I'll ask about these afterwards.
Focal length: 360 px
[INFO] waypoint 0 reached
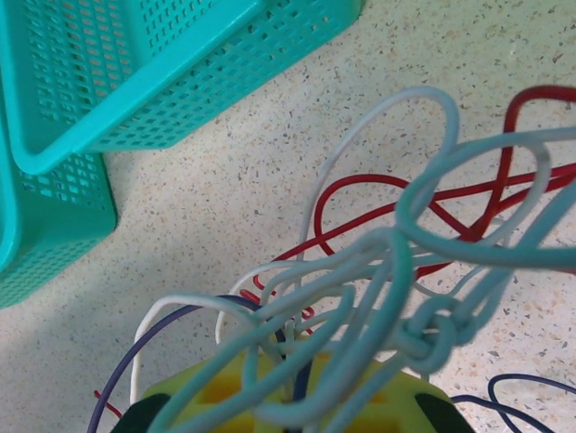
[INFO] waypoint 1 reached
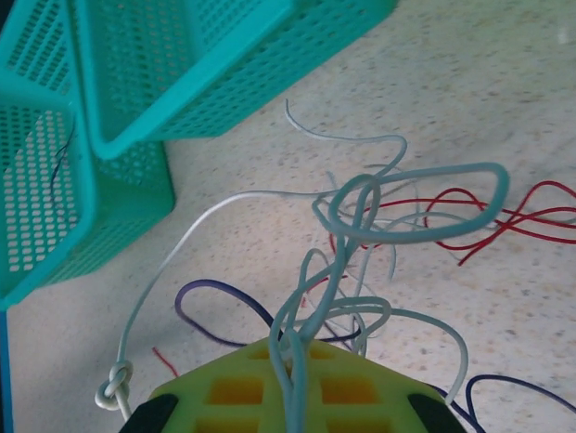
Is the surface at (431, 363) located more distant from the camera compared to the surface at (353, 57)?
No.

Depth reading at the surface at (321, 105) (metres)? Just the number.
0.281

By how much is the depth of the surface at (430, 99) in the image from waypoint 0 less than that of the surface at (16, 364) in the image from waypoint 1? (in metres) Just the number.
0.432

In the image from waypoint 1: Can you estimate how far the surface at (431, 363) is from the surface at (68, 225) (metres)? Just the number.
0.476

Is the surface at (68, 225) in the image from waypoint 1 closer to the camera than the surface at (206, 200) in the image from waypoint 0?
No.

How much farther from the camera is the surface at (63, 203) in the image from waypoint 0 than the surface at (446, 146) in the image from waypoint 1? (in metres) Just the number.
0.060

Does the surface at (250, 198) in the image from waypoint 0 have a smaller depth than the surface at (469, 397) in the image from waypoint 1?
No.

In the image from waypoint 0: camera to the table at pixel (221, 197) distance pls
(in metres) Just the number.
0.283

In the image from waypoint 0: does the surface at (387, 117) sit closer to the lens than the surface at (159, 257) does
Yes.

